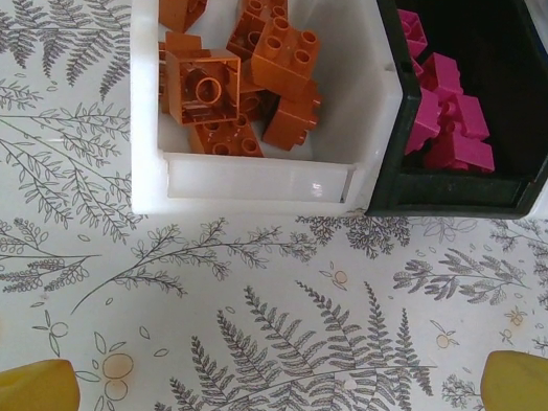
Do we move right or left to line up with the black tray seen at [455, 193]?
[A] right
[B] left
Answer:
A
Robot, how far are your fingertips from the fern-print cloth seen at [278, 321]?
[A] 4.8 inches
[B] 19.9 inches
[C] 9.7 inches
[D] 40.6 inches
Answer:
A
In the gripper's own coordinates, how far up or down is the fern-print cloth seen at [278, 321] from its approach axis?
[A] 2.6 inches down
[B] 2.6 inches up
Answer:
A
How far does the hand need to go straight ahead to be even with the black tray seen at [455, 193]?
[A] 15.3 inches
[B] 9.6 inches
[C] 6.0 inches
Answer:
C
